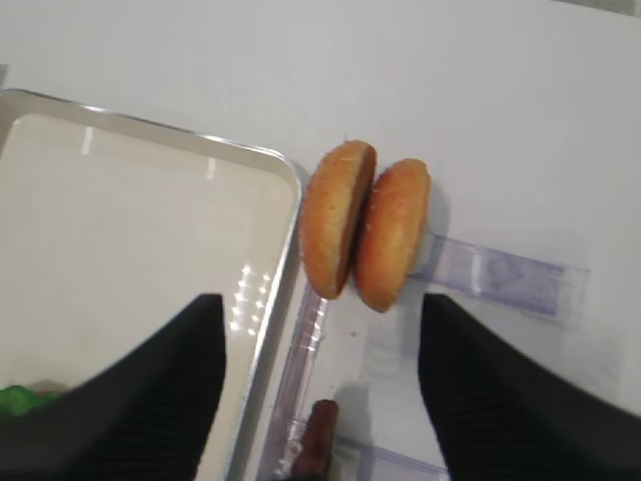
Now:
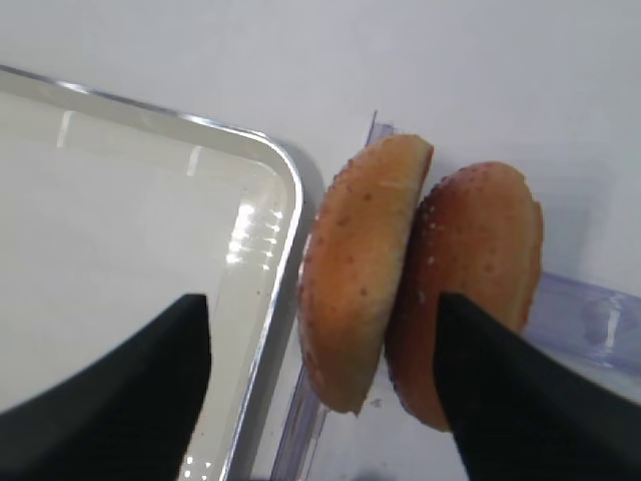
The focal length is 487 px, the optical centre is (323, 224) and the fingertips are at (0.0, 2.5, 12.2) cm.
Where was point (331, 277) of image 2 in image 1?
[316, 204]
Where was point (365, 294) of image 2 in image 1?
[333, 208]
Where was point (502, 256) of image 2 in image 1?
[407, 198]
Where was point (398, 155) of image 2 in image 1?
[351, 147]
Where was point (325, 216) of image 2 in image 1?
[313, 179]
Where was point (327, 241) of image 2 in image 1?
[314, 188]
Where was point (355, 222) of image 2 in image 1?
[328, 176]
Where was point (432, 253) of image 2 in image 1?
[373, 203]
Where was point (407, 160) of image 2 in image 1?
[355, 149]
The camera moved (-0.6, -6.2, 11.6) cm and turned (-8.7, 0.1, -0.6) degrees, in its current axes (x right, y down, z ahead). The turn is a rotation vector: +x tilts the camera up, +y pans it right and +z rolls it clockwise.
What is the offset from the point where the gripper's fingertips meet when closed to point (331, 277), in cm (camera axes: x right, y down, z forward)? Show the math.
In image 1: (316, 204)
Lens distortion: small
Corrected for the turn = (316, 204) rotated by (8.7, -0.1, 0.6) degrees = (316, 129)
Parallax in y = 129 - 277 = -148 px
Pixels from centre = 129 - 224 = -95 px
Depth = (focal length × move down - pixels from centre × move ahead) / parallax = (487 × (-6.2) - (-95) × 11.6) / (-148) = (-3019.4 - (-1102)) / (-148) = -1917.4 / (-148) = 13.0 cm
Right of the camera = (x - centre x) × depth / focal length = (331 - 323) × 13.0 / 487 = 0.2 cm
Down from the camera = (y - centre y) × depth / focal length = (277 - 224) × 13.0 / 487 = 1.4 cm
From the fingertips = (right, down, depth) - fingertips = (0.2, 1.4, 13.0) - (0.0, 2.5, 12.2) = (0.2, -1.1, 0.8) cm
Is that point where the fingertips would close? maybe
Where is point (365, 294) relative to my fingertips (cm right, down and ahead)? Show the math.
In image 1: (333, 208)
Lens distortion: small
Corrected for the turn = (333, 208) rotated by (8.7, -0.1, 0.6) degrees = (333, 133)
Parallax in y = 133 - 294 = -161 px
Pixels from centre = 133 - 224 = -91 px
Depth = (focal length × move down - pixels from centre × move ahead) / parallax = (487 × (-6.2) - (-91) × 11.6) / (-161) = (-3019.4 - (-1055.6)) / (-161) = -1963.8 / (-161) = 12.2 cm
Right of the camera = (x - centre x) × depth / focal length = (365 - 323) × 12.2 / 487 = 1.1 cm
Down from the camera = (y - centre y) × depth / focal length = (294 - 224) × 12.2 / 487 = 1.8 cm
From the fingertips = (right, down, depth) - fingertips = (1.1, 1.8, 12.2) - (0.0, 2.5, 12.2) = (1.1, -0.7, 0.0) cm
Is that point where the fingertips would close? yes
